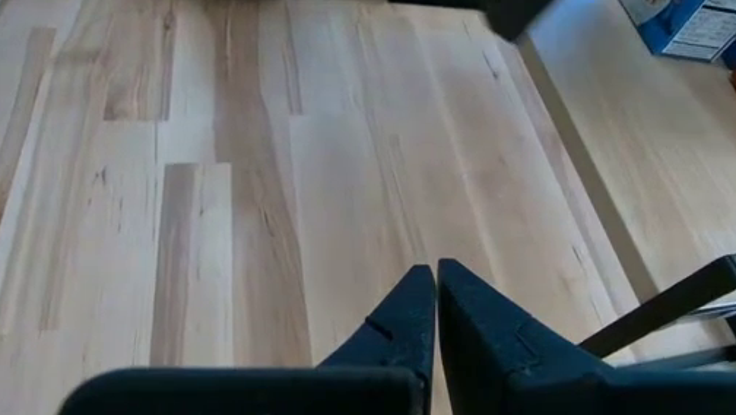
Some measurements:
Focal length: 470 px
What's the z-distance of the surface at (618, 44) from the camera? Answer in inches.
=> 10.4 in
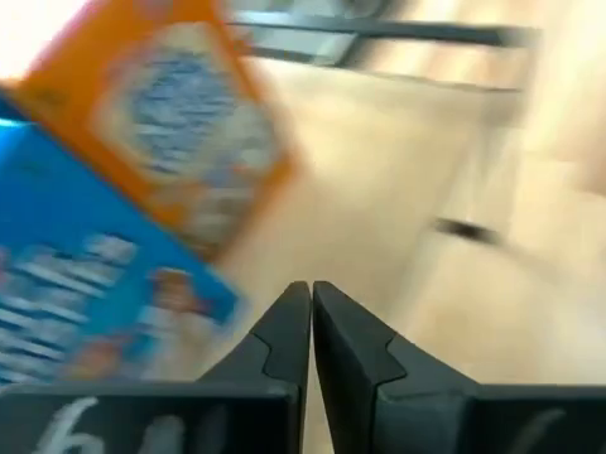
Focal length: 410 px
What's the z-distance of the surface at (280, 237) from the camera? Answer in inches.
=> 7.8 in
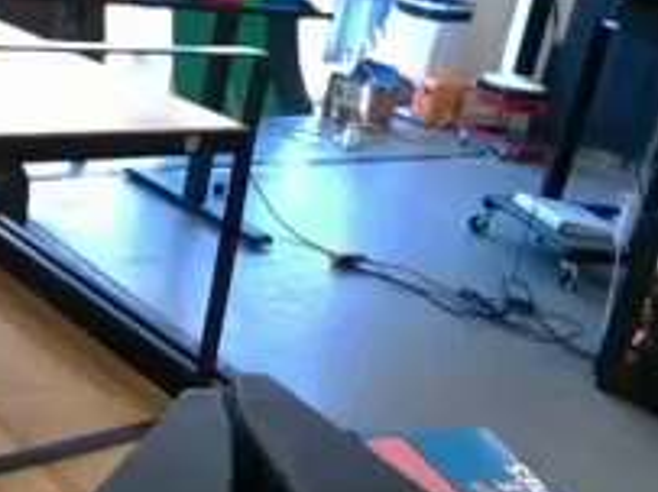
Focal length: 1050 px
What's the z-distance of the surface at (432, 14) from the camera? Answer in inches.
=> 202.0 in
